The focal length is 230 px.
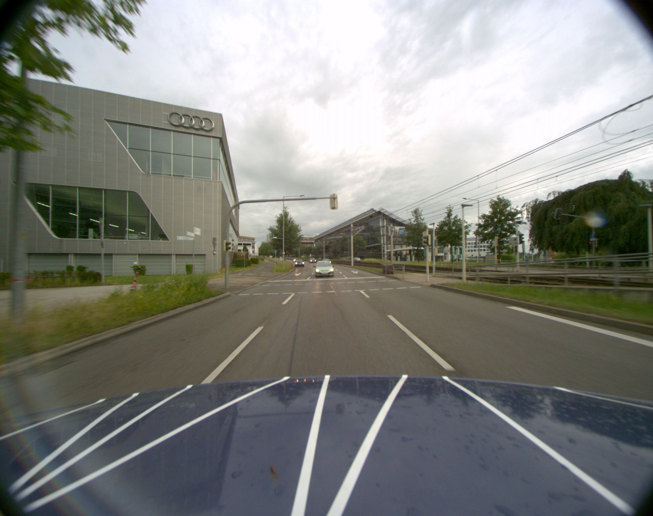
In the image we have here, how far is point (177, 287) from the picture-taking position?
9657 millimetres

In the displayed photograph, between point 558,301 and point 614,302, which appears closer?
point 614,302

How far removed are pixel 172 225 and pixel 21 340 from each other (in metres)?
32.1

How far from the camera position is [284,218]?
34625mm

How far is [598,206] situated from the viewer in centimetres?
2522

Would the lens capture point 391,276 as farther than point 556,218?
No

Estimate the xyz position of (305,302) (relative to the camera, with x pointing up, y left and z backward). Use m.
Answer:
(-1.70, 0.91, -9.31)

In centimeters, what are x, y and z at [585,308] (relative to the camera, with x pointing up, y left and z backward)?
(-123, -657, -585)

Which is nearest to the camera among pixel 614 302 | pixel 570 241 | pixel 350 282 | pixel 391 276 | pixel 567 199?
pixel 614 302

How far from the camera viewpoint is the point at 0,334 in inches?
170

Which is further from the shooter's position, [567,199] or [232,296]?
[567,199]

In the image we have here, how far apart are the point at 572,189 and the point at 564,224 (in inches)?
177

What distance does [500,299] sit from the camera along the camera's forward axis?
7.51 meters

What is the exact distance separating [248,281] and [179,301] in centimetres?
1030

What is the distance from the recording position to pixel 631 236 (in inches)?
875

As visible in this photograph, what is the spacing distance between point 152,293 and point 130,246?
2897 cm

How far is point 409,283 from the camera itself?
45.5 feet

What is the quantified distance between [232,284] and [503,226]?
37585mm

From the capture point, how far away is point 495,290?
28.3 feet

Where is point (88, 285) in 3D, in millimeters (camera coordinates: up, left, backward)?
(-1520, 14484, -13886)

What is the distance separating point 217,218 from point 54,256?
19.1 metres

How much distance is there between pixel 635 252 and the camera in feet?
80.4

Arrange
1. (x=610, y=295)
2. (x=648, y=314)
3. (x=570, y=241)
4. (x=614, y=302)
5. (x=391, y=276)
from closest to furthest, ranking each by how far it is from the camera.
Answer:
(x=648, y=314)
(x=614, y=302)
(x=610, y=295)
(x=391, y=276)
(x=570, y=241)
